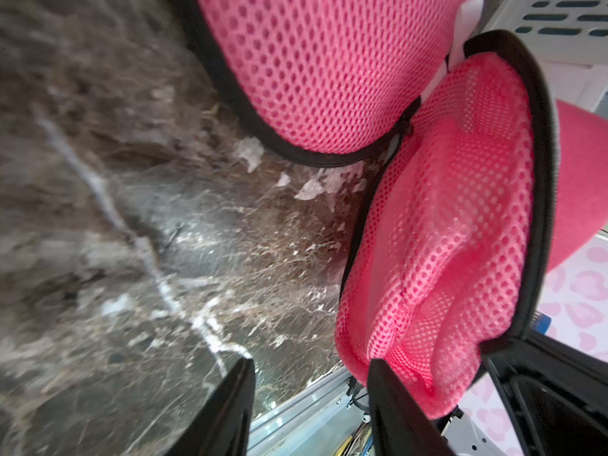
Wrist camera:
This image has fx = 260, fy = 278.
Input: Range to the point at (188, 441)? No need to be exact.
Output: around 61 millimetres
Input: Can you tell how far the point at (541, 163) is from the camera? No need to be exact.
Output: around 89 millimetres
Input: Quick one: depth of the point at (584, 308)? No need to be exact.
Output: around 570 millimetres
